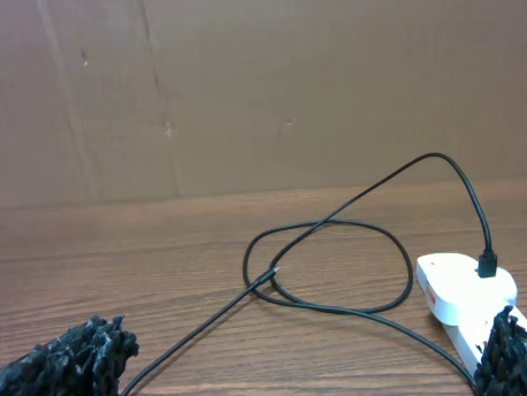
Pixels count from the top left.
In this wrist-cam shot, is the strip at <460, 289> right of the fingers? yes
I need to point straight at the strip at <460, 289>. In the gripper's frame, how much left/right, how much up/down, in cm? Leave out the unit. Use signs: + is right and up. 12.3, -11.7
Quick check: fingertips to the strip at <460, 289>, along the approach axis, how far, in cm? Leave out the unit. 17.3
